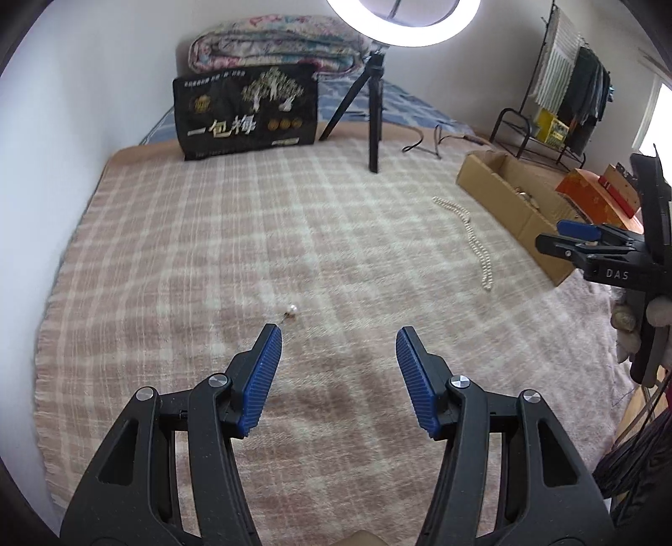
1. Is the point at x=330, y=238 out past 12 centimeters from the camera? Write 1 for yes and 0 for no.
1
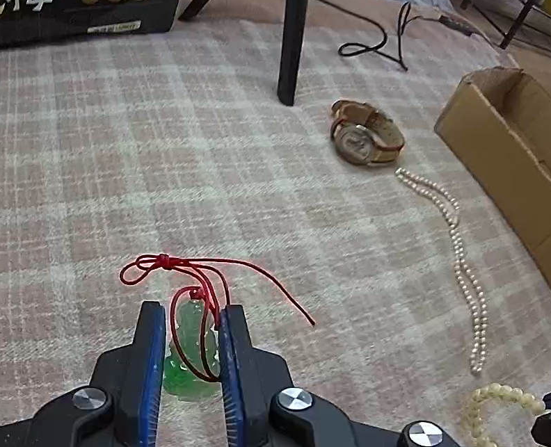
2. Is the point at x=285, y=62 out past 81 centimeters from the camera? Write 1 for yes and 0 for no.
0
